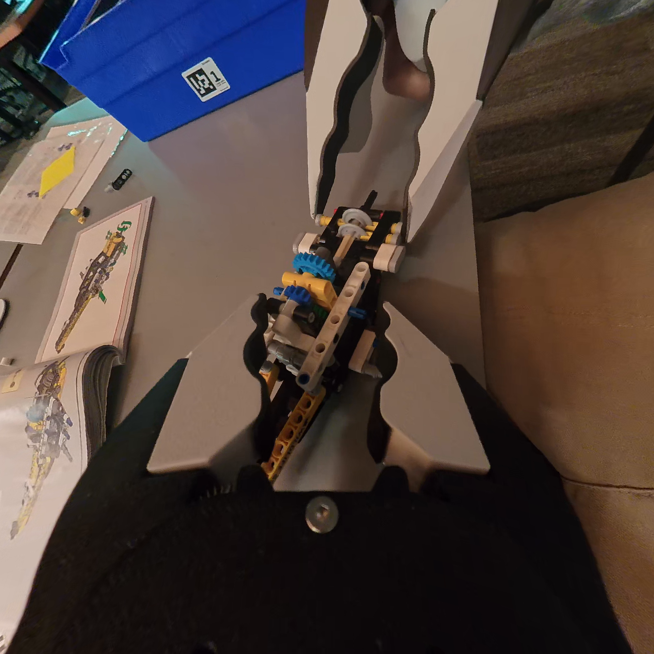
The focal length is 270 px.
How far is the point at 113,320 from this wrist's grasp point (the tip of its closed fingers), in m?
0.227

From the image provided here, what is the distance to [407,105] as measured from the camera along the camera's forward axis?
0.220m

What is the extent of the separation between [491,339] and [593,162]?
1.107 m

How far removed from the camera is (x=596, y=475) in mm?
136

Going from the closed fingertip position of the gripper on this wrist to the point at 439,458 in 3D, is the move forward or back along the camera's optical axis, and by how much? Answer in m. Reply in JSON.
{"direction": "back", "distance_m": 0.090}

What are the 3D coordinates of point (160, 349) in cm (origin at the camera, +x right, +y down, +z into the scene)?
(-13.9, 1.9, 22.9)

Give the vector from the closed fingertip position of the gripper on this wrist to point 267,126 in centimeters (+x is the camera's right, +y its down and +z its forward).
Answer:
(-6.1, -19.0, 12.7)

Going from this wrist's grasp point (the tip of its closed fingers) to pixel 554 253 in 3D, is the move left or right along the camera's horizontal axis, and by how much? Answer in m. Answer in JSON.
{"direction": "right", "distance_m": 0.154}

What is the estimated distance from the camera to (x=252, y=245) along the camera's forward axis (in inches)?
9.13

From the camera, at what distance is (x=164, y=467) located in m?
0.061

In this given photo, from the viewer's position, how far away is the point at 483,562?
1.75 inches

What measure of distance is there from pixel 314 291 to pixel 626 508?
0.174 meters

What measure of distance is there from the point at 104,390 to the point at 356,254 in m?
0.226

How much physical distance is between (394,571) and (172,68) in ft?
1.394

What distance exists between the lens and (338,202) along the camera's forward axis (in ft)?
0.698

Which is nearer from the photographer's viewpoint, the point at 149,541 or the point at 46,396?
the point at 149,541

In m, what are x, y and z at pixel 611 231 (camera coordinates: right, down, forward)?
(0.182, -0.061, 0.175)

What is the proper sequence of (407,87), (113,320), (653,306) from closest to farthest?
(653,306), (407,87), (113,320)

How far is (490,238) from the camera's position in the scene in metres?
0.213

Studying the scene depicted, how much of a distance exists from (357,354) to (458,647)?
11.3 cm

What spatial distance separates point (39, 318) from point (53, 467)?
19.7cm

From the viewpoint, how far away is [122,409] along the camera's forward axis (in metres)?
0.221

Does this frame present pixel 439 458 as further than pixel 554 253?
No

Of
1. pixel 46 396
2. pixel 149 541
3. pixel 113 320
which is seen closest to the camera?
pixel 149 541

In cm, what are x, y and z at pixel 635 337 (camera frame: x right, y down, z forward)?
(16.4, 0.6, 14.6)

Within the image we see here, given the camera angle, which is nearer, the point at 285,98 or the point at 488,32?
the point at 488,32

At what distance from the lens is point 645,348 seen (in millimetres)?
142
